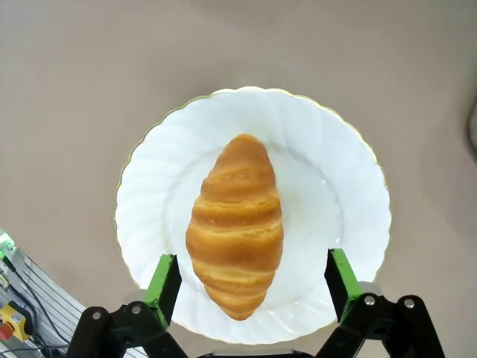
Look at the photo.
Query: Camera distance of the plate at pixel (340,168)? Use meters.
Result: 0.185 m
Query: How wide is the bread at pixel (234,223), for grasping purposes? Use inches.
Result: 2.5 in
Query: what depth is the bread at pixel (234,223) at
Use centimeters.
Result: 16.7 cm
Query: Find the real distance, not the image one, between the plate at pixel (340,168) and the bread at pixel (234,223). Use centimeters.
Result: 8.6 cm
